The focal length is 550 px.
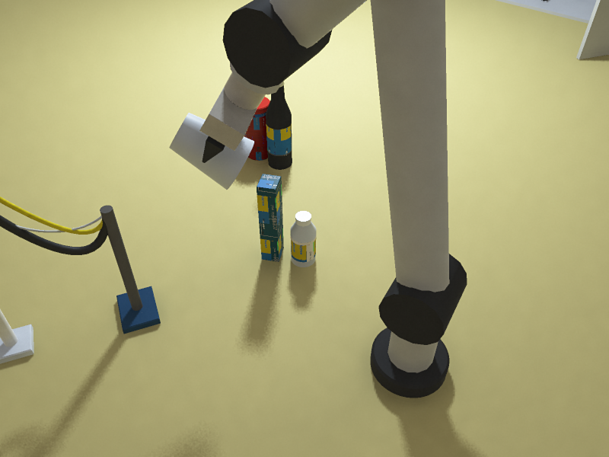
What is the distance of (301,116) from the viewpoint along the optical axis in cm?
153.2

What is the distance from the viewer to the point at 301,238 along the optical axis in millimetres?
1050

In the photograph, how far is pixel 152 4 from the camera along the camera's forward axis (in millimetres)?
2151

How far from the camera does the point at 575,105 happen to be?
157.7cm

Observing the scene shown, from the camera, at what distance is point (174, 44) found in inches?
73.92

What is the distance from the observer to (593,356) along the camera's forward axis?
94.8 cm

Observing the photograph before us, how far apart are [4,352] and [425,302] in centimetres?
71.2

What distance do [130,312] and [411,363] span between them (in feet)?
1.666

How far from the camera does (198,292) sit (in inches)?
41.45

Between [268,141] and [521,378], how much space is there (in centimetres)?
75.3

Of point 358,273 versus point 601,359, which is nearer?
point 601,359

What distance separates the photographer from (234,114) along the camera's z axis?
743 mm

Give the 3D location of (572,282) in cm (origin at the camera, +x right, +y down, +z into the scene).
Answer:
(52.7, 10.5, 107.4)

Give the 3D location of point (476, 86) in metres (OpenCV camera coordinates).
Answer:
(0.523, -0.431, 1.660)

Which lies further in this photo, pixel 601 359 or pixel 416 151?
pixel 601 359

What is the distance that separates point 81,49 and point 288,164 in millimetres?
976

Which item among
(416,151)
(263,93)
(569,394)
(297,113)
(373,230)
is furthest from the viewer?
(297,113)
